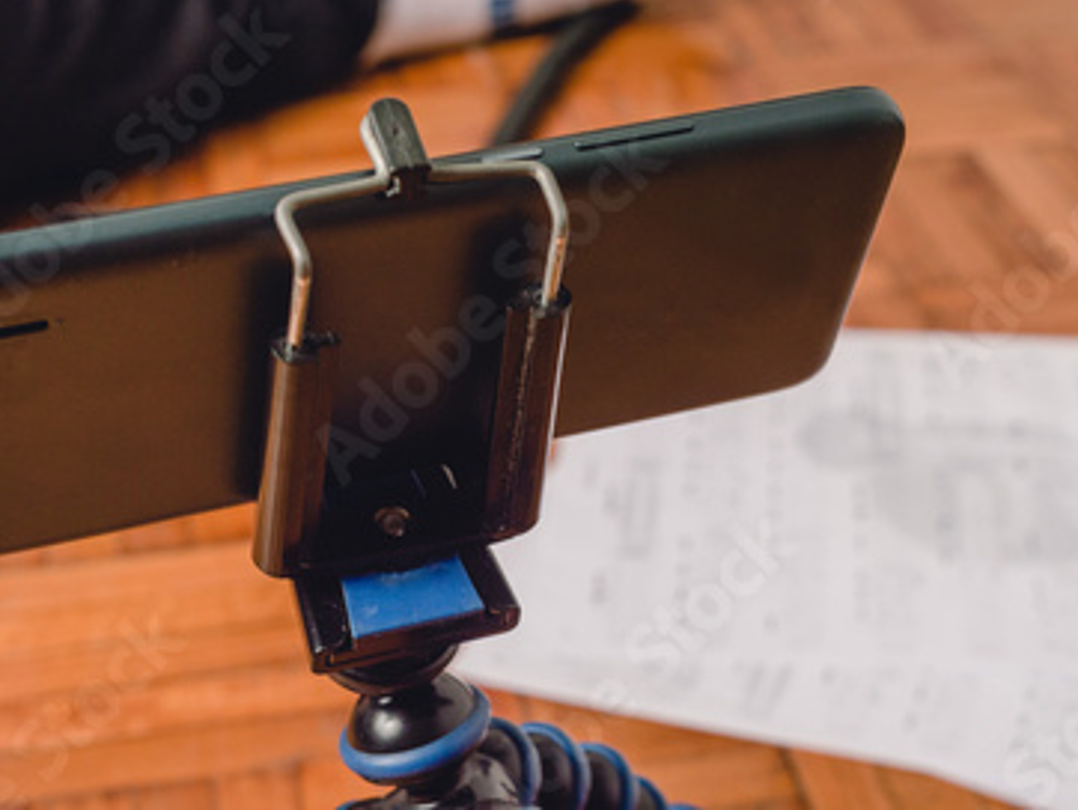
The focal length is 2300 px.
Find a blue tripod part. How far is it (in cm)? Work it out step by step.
Position in the image: (409, 597)
Opposite edges: (346, 608), (474, 588)
Size in the image = √((474 − 346)² + (608 − 588)²) = 130 px
True size ≈ 2.0 cm
Depth = focal length × true size / size in the image = 2300 × 2.0 / 130 = 35.4 cm
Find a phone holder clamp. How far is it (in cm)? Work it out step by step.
Position in the image: (397, 537)
Opposite edges: (373, 662), (409, 114)
Size in the image = √((409 − 373)² + (662 − 114)²) = 549 px
True size ≈ 8.5 cm
Depth = focal length × true size / size in the image = 2300 × 8.5 / 549 = 35.6 cm
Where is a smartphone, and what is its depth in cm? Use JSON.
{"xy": [400, 296], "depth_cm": 34.2}
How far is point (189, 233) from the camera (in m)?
0.328
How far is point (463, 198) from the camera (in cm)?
33.7
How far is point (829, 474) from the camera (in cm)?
50.9
